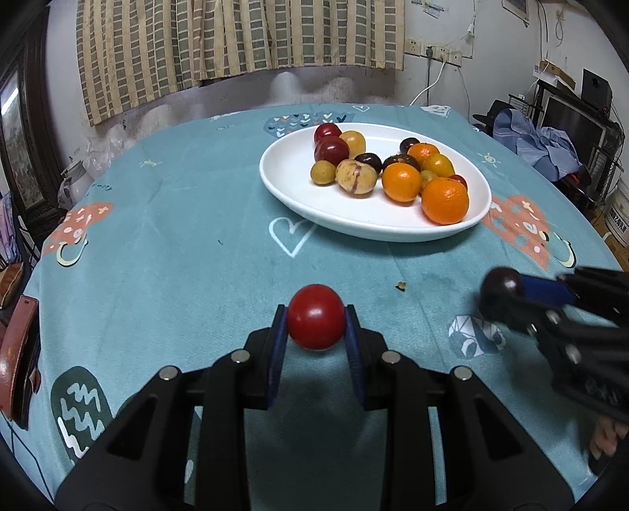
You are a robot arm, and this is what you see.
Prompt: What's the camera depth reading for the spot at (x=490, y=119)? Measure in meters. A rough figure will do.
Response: 0.80 m

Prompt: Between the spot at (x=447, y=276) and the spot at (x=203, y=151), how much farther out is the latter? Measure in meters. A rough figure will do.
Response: 0.18 m

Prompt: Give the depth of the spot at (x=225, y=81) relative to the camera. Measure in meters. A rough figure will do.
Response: 0.80 m

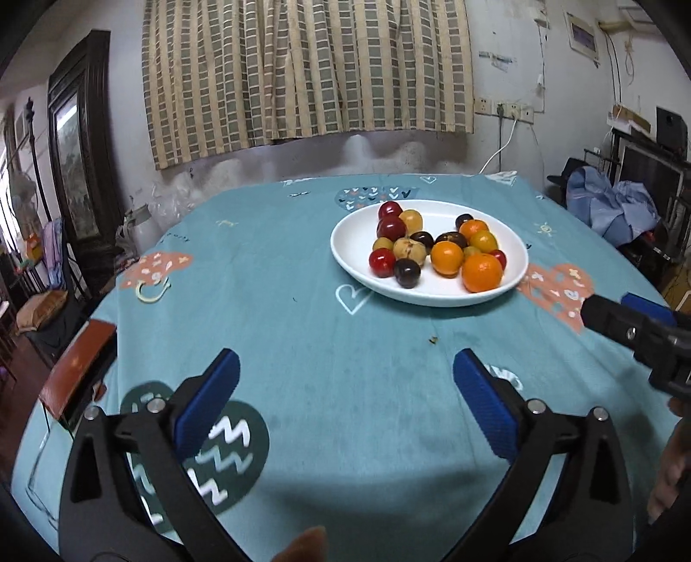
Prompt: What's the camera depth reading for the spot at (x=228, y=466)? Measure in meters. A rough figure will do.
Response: 0.14 m

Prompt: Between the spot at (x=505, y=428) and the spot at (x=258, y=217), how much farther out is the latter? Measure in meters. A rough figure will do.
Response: 0.43 m

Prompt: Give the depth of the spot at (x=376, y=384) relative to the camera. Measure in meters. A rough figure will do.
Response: 0.20 m

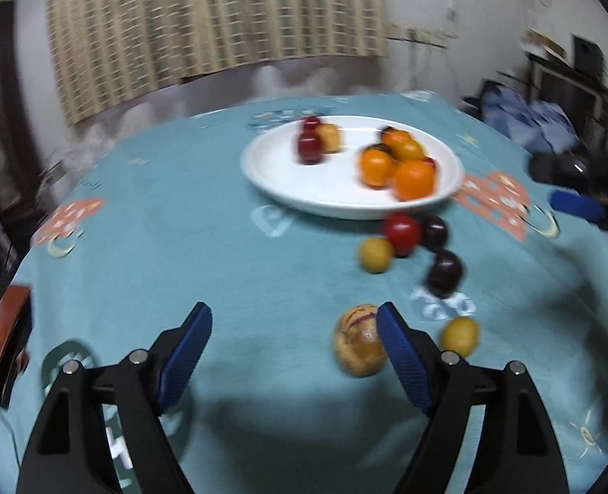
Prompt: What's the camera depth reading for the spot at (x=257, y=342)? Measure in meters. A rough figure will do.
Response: 0.16 m

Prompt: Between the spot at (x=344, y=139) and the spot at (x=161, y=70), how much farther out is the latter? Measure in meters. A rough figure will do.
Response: 0.34 m

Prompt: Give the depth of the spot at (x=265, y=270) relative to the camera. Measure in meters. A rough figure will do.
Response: 0.20 m

